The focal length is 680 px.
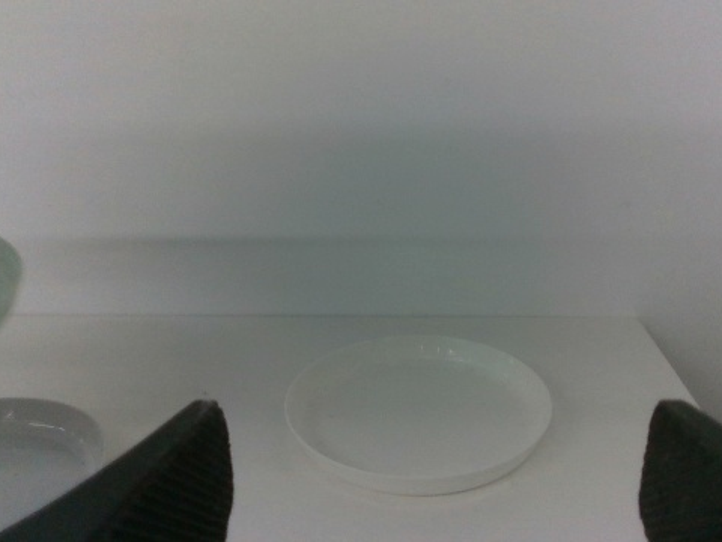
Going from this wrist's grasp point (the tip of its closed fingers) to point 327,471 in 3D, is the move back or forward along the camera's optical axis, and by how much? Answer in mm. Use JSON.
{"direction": "forward", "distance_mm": 319}

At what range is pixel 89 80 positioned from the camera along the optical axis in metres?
0.60

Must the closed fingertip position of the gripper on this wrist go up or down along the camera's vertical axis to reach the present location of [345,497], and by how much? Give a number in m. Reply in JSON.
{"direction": "down", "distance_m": 0.105}

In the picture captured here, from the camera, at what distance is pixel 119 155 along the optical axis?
621 mm

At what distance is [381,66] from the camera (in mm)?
577

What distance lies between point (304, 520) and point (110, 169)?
0.38 metres

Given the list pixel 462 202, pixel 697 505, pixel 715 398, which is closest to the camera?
pixel 697 505

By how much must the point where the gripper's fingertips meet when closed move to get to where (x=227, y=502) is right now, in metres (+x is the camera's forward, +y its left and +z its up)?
(0.000, 0.036, -0.007)

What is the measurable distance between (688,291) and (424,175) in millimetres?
272

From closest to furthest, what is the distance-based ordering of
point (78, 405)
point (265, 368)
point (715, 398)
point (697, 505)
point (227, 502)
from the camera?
point (697, 505) → point (227, 502) → point (78, 405) → point (265, 368) → point (715, 398)

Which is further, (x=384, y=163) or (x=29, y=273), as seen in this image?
(x=29, y=273)

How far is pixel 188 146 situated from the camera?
2.012 feet

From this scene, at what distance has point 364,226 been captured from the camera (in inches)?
24.72

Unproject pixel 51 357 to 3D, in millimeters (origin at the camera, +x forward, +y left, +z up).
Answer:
(598, 265, -74)

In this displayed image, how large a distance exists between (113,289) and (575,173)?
447 mm

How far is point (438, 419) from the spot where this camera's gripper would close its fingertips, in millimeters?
379

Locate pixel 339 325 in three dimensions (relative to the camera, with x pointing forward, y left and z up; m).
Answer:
(0.645, 0.021, -0.052)

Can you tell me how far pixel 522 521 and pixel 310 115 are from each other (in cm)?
37.4

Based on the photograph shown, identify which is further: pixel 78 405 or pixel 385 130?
pixel 385 130

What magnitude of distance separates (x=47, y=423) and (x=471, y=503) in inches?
11.83

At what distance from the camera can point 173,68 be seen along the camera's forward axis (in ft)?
1.94

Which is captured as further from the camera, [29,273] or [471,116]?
[29,273]

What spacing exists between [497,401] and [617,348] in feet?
0.49

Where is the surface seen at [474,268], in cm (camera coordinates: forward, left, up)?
(63.5, -10.7, 0.2)

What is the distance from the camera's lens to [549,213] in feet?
2.00

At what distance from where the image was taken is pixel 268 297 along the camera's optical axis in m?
0.66

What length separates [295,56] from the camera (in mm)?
580
